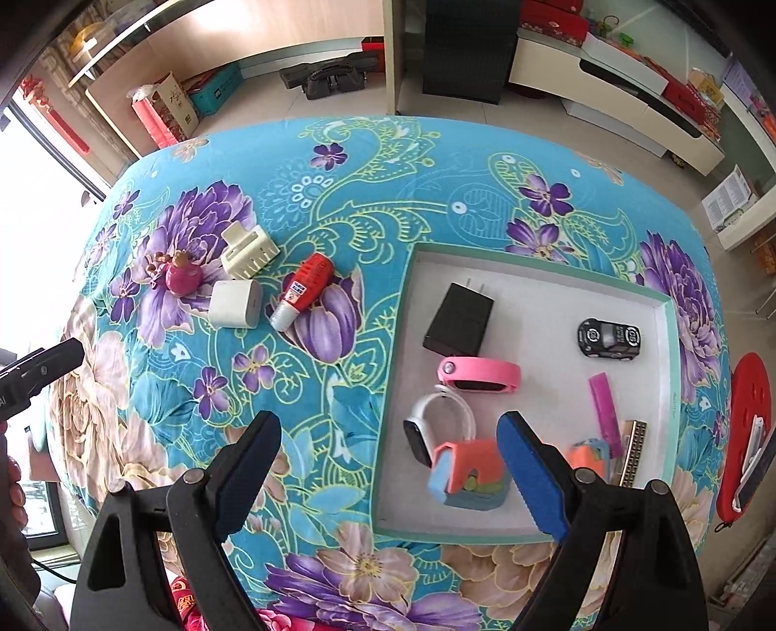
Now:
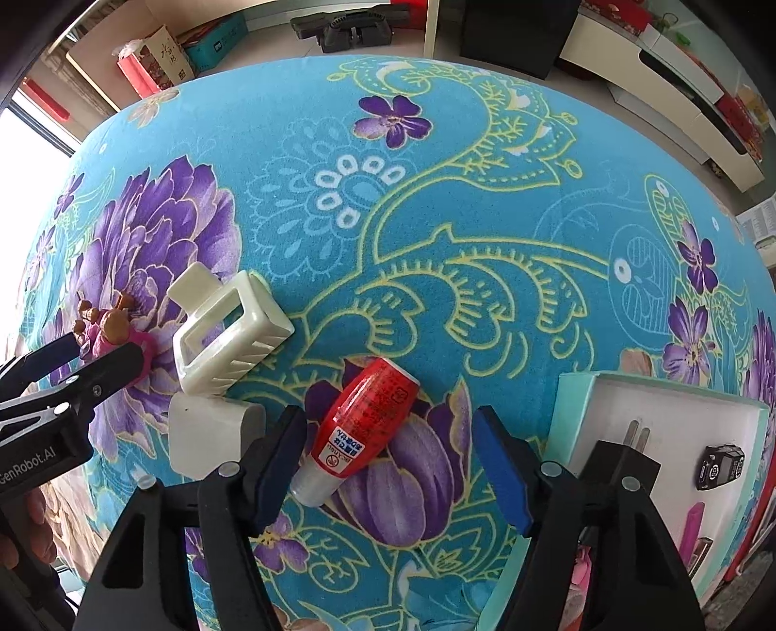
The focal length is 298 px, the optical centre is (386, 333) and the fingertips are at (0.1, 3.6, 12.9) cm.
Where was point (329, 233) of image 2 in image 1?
[297, 210]
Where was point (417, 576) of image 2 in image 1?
[339, 385]
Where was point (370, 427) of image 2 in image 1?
[308, 279]
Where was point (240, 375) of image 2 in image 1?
[253, 273]
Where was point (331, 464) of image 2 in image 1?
[290, 298]
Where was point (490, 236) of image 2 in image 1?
[372, 202]
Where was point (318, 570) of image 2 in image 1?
[279, 385]
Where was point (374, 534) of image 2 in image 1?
[312, 353]
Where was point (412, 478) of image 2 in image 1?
[333, 316]
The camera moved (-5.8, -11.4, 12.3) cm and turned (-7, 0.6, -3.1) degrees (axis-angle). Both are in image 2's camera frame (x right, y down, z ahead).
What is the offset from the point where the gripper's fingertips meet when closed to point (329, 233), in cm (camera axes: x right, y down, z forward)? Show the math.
Same point in image 1: (297, 210)
Lens distortion: too large to triangulate
Depth by eye: about 13.3 cm
Right of the camera: about -2.7 cm
Down from the camera: about -4.7 cm
From the fingertips = (right, down, depth) - fingertips = (-2.7, -4.7, 13.3) - (0.1, 3.6, 12.9) = (-2.8, -8.3, 0.4) cm
Is that point where the fingertips would close? no
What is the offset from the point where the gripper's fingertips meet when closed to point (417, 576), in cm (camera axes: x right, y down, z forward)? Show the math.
Same point in image 1: (339, 385)
Lens distortion: too large to triangulate
Depth by eye: about 11.6 cm
Right of the camera: about 1.6 cm
Down from the camera: about 12.6 cm
From the fingertips = (right, down, depth) - fingertips = (1.6, 12.6, 11.6) - (0.1, 3.6, 12.9) = (1.5, 9.0, -1.3) cm
Is that point where the fingertips would close? no
